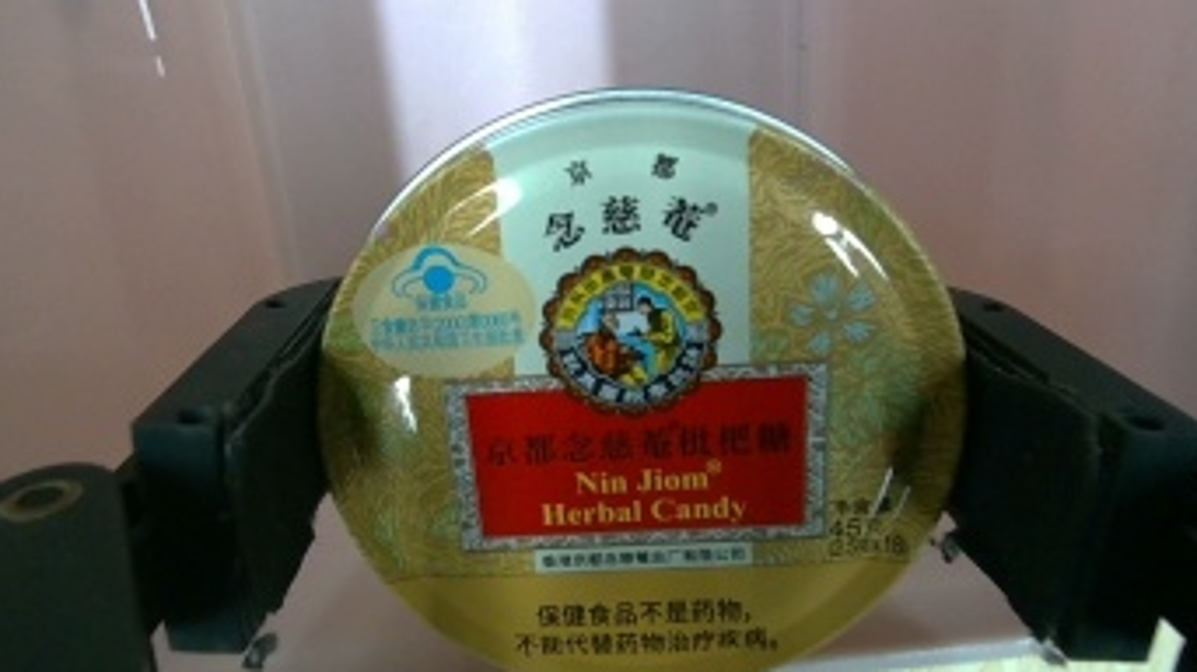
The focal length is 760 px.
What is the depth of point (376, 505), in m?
0.074
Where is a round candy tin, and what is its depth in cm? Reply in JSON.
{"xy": [642, 369], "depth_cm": 6.9}
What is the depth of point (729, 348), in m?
0.068
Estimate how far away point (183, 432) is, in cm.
6.1
